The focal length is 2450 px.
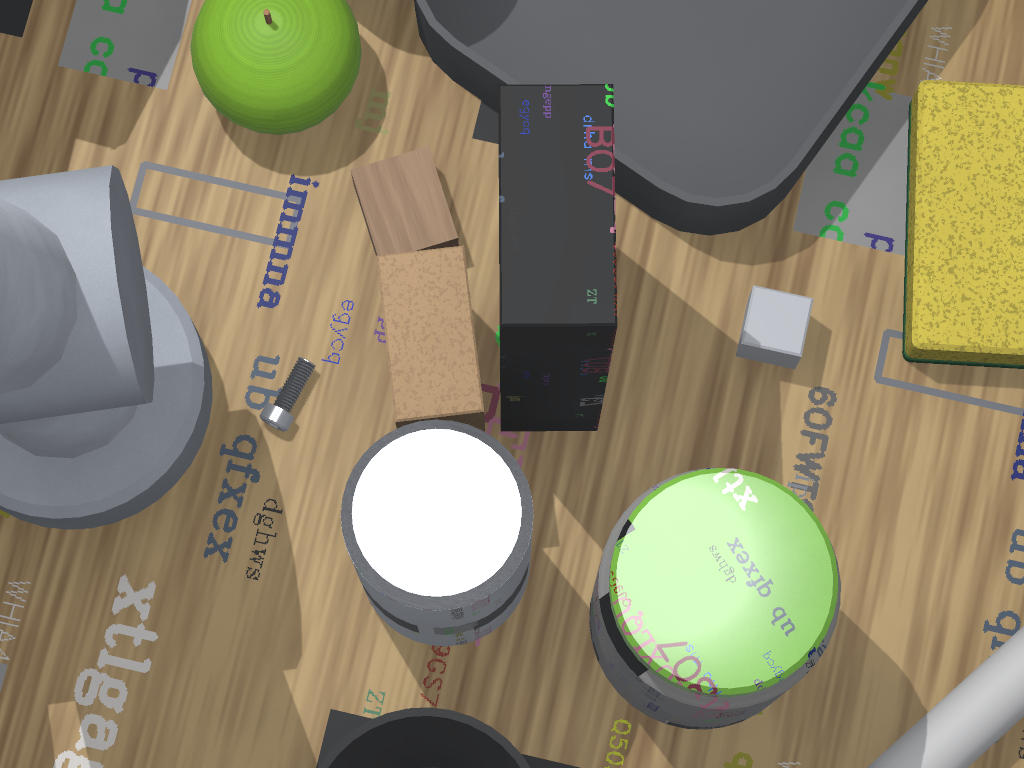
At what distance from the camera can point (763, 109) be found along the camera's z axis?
992mm

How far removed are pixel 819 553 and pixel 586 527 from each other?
14.4 cm

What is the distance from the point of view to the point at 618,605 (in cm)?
83.3

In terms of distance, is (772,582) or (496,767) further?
(496,767)

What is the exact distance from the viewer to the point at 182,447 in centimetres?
93.3

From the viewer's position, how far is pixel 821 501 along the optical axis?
96.1cm

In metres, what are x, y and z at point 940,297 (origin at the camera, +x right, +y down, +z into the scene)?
(0.166, -0.034, 0.951)

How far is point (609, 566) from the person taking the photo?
85.2 centimetres

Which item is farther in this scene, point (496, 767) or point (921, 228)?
point (921, 228)

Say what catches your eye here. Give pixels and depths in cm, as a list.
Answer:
- can (439, 531): 83.5 cm
- cube (774, 327): 95.1 cm

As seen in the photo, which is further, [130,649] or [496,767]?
[130,649]

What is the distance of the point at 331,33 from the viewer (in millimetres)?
945

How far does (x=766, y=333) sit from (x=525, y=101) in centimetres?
18.4

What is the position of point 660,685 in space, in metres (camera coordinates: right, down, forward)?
(0.051, 0.104, 0.845)

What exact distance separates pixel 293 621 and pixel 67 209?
225mm

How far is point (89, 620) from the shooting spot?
3.118ft

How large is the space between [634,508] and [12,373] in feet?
0.765

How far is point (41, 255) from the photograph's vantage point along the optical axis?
2.364 feet
